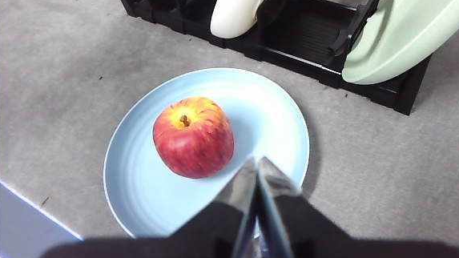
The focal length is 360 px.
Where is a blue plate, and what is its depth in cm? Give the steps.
Position in the image: (152, 199)
Endpoints: (104, 181), (298, 109)
Size in pixels = √((298 − 104)² + (181 − 109)²) = 207 px
Actual size ≈ 20.0 cm
Distance = focal length × actual size / size in pixels = 360 × 20.0 / 207 = 34.8 cm
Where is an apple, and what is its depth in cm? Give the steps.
Position in the image: (193, 137)
Endpoints: (176, 102), (212, 174)
Size in pixels = √((212 − 176)² + (174 − 102)²) = 80 px
Actual size ≈ 7.3 cm
Distance = focal length × actual size / size in pixels = 360 × 7.3 / 80 = 32.9 cm
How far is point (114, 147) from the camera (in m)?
0.365
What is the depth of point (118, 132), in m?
0.371
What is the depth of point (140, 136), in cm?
38.2
